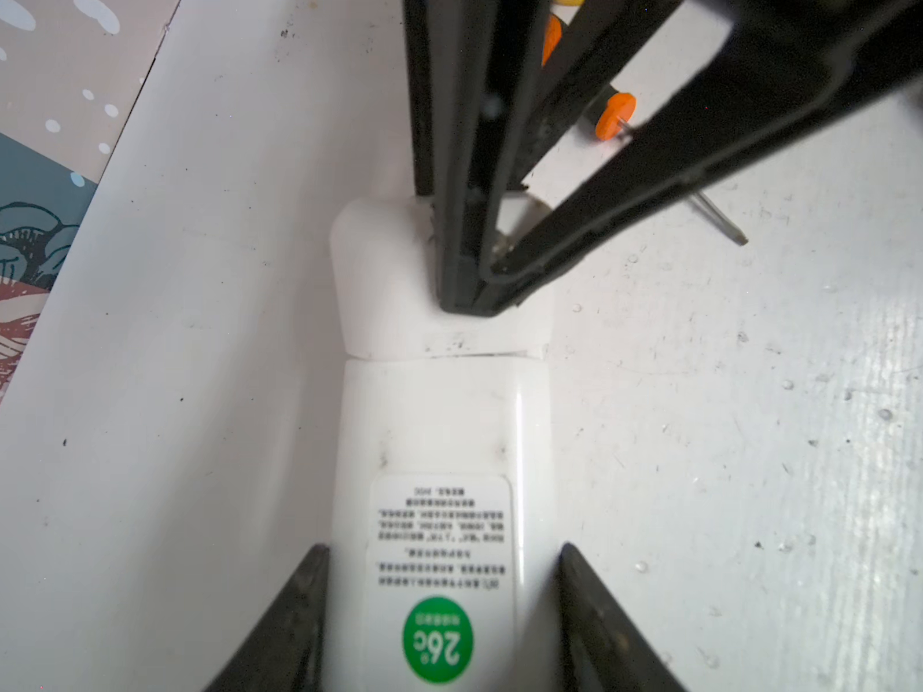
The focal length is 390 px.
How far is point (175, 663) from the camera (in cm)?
18.6
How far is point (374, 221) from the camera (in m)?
0.100
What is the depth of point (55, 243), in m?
0.303
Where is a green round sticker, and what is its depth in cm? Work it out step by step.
Location: (437, 625)
Edges: (403, 640), (473, 640)
Size in the image = 473 - 403 = 70 px
True size ≈ 1.4 cm
Distance from the camera = focal length × true size / size in the image = 390 × 1.4 / 70 = 7.8 cm
